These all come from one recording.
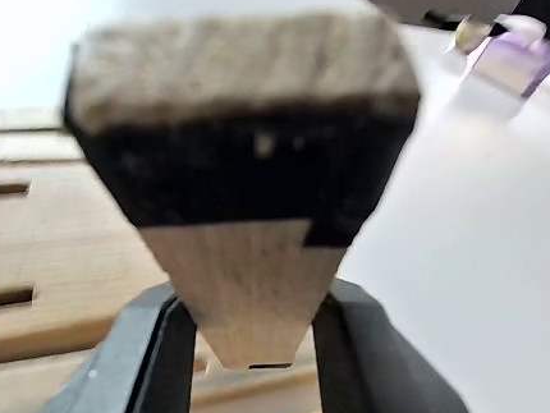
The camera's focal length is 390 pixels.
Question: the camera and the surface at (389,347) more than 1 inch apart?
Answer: Yes.

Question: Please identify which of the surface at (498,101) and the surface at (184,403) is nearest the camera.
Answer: surface at (184,403)

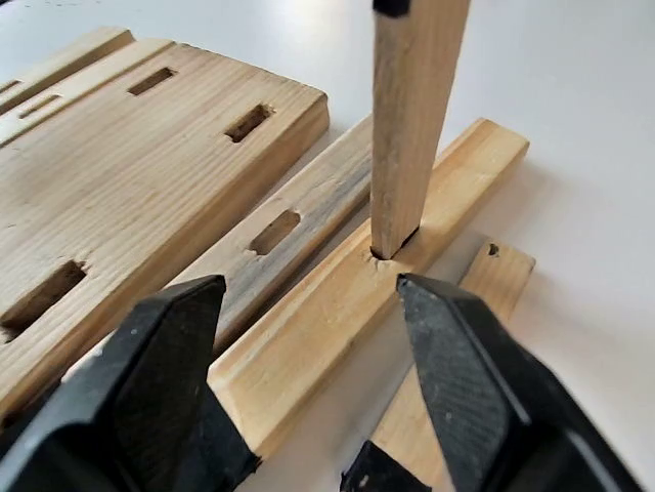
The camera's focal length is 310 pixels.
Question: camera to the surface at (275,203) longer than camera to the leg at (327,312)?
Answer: Yes.

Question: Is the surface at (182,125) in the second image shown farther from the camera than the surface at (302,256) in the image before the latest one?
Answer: Yes.

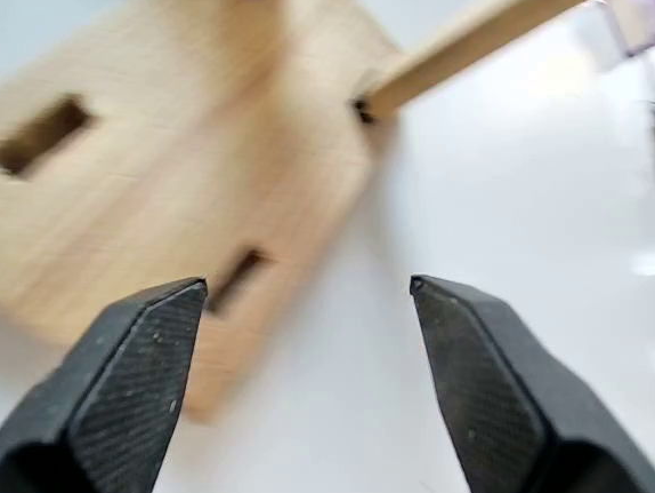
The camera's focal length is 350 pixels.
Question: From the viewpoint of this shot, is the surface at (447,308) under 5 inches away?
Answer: Yes.

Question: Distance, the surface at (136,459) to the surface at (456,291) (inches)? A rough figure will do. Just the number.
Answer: 3

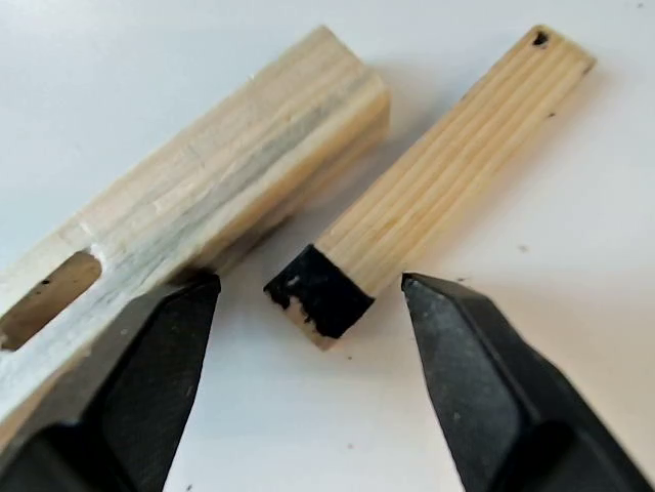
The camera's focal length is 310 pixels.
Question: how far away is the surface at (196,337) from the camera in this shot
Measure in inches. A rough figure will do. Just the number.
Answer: 3

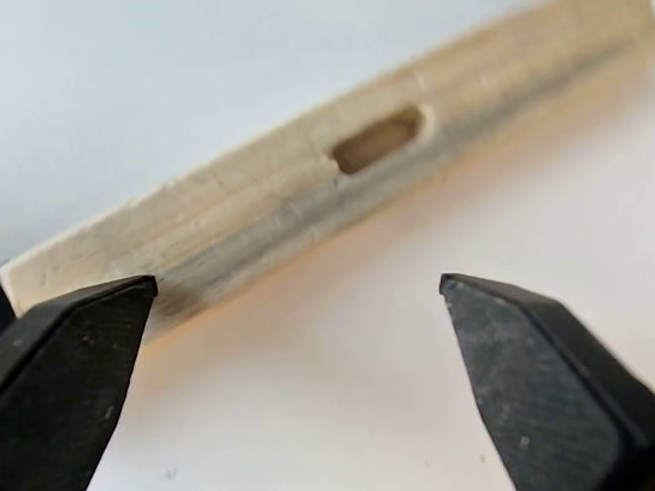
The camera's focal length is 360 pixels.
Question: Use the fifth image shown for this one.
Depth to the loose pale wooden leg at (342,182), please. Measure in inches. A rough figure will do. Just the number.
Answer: 4

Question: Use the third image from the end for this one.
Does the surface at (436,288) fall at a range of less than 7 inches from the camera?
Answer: Yes.

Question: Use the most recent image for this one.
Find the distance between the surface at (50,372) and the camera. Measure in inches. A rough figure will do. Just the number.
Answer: 2

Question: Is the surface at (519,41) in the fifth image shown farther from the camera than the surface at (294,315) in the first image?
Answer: Yes.

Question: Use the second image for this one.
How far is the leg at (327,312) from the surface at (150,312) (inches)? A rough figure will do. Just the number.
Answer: 3

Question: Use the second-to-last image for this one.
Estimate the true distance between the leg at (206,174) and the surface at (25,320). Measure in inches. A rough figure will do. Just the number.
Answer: 3

